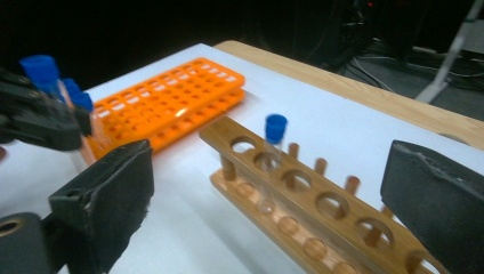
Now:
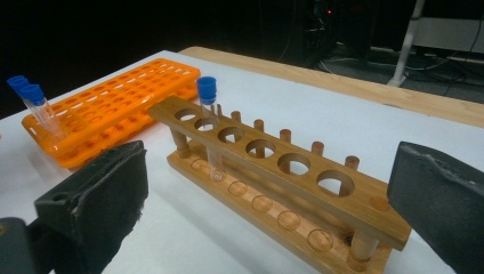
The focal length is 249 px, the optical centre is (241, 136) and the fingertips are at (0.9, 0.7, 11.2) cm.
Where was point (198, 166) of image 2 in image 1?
[243, 191]
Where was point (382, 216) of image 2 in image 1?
out of view
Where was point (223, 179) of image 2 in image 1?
[271, 212]
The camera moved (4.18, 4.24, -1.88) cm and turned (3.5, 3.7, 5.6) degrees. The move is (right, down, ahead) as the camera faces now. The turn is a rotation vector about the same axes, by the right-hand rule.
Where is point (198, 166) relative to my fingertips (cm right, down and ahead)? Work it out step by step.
Same point in image 1: (243, 191)
Lens distortion: small
With the camera's turn undone = (243, 191) rotated by (-3.5, -3.7, -5.6) degrees = (233, 208)
Disparity in y = 208 − 166 = 42 px
Pixels from centre = 208 − 136 = 72 px
Depth = (focal length × move down − pixels from centre × move ahead) / disparity = (249 × 4.24 − 72 × (-1.88)) / 42 = (1055.76 − (-135.36)) / 42 = 1191.12 / 42 = 28.4 cm
Right of the camera = (x − centre x) × depth / focal length = (198 − 241) × 28.4 / 249 = -4.9 cm
Down from the camera = (y − centre y) × depth / focal length = (166 − 136) × 28.4 / 249 = 3.4 cm
Offset = (right, down, depth) − fingertips = (-4.9, 3.4, 28.4) − (0.9, 0.7, 11.2) = (-5.8, 2.7, 17.2) cm
Is that point where the fingertips would close? no
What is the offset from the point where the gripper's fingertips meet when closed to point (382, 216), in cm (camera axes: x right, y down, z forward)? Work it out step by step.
Same point in image 1: out of view, so can't triangulate
Estimated depth ≈ 13.5 cm
Right of the camera = (x − centre x) × depth / focal length = (382 − 241) × 13.5 / 249 = 7.6 cm
Down from the camera = (y − centre y) × depth / focal length = (216 − 136) × 13.5 / 249 = 4.3 cm
Offset = (right, down, depth) − fingertips = (7.6, 4.3, 13.5) − (0.9, 0.7, 11.2) = (6.7, 3.6, 2.3) cm
Is that point where the fingertips would close? no
